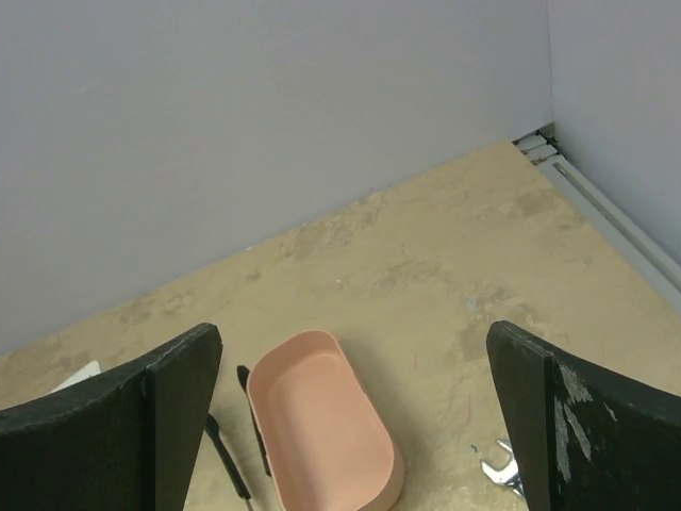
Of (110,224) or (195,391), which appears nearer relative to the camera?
(195,391)

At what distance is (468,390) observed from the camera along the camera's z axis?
1.356 ft

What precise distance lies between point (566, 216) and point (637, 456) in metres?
0.493

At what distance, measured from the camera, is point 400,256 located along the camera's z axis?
566 mm

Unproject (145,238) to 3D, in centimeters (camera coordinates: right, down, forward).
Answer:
(-27.5, -2.3, 66.3)

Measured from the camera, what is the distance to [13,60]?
0.494 m

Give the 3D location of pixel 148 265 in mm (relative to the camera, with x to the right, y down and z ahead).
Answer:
(-283, 15, 693)

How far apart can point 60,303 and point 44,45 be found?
0.384m

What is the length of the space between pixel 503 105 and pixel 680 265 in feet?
0.975

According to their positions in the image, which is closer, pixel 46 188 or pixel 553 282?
pixel 553 282

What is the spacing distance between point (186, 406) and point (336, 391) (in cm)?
35.4

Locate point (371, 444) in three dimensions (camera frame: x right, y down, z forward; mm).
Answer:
(28, 168, 408)

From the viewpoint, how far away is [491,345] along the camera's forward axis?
0.475ft

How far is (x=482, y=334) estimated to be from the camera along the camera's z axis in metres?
0.448

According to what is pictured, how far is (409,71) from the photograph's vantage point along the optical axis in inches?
22.43

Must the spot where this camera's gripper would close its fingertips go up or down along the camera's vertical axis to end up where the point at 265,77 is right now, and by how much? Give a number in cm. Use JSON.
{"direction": "up", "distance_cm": 23.7}

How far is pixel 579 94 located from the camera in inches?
21.40

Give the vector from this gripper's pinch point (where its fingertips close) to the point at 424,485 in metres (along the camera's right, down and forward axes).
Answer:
(0.064, 0.161, 0.224)

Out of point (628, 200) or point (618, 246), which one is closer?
point (618, 246)

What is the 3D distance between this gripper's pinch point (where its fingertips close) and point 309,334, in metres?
0.339

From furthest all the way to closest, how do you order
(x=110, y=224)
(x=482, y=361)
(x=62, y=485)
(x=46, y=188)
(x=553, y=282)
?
(x=110, y=224) → (x=46, y=188) → (x=553, y=282) → (x=482, y=361) → (x=62, y=485)

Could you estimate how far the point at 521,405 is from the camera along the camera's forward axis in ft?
0.383

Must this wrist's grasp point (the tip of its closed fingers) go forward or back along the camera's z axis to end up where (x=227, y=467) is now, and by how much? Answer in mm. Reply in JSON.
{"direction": "forward", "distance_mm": 287}

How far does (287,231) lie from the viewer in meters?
0.690

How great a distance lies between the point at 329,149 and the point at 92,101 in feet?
0.927

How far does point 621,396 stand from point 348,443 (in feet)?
1.210

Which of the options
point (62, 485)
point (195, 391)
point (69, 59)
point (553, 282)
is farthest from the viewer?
point (69, 59)
